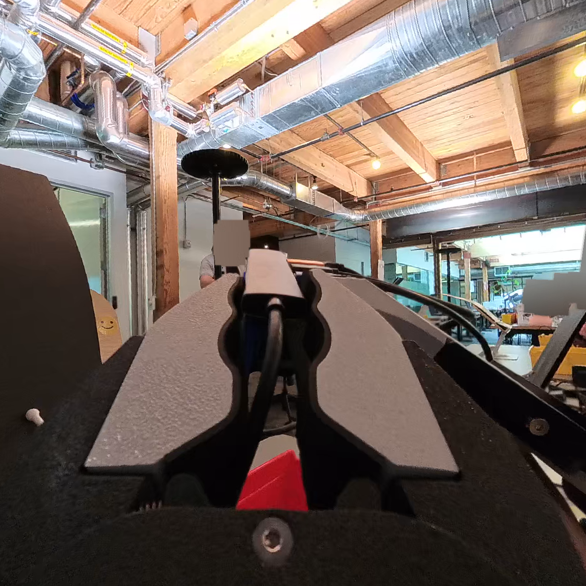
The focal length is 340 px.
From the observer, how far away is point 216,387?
0.077 m

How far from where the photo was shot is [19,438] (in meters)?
0.290

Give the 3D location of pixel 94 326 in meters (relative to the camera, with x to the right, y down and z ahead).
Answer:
(-0.232, 0.041, 0.384)

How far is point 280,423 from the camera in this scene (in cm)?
287.9

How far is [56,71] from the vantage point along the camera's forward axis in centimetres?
336.0

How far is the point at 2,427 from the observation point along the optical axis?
285 millimetres

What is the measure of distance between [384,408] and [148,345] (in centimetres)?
6.0

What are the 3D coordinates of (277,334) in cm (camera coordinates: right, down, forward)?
(-0.5, 1.3, 10.7)

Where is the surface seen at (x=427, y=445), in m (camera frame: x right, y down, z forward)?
(0.026, 0.030, 0.068)

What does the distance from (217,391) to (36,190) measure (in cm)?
52.5

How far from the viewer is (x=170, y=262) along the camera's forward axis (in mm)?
3062

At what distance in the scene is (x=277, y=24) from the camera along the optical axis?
91.12 inches

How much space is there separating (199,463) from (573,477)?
5.20 inches

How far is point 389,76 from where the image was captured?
2445 mm

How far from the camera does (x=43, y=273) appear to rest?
1.232 ft
